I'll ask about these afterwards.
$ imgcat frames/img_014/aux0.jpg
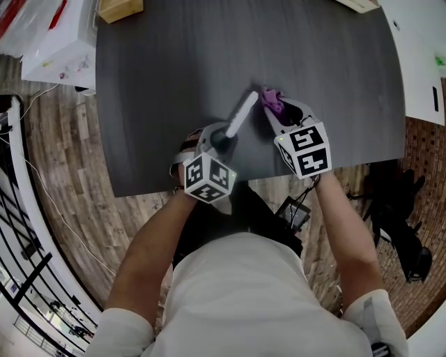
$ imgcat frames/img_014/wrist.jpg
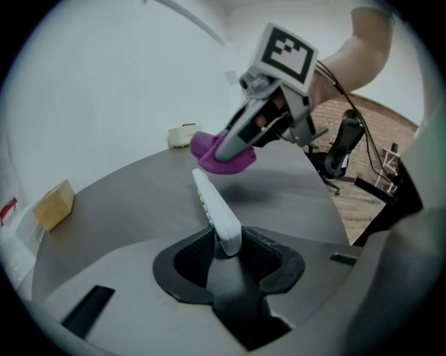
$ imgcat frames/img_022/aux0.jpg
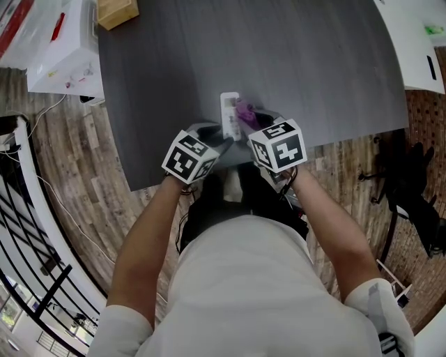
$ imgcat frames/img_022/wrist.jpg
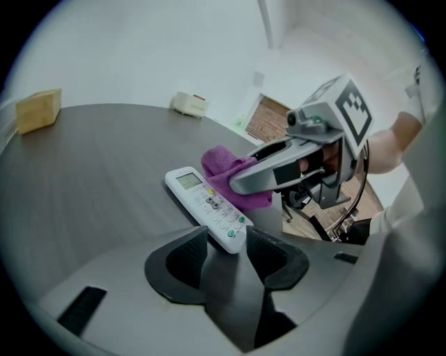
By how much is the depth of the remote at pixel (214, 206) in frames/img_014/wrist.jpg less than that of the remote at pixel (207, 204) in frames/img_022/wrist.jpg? 23 millimeters.
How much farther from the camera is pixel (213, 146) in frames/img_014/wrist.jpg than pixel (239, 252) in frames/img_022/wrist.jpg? 45 millimeters.
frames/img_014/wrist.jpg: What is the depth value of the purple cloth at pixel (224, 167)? 168 millimeters.
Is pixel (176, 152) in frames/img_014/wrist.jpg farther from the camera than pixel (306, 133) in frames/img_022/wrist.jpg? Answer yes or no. Yes.
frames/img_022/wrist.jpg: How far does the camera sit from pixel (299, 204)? 1272 millimeters.
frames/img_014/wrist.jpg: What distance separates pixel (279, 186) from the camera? 192 millimeters.
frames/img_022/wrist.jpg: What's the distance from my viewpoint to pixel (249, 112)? 1569 millimeters.
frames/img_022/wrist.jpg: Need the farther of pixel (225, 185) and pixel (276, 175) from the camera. Pixel (225, 185).
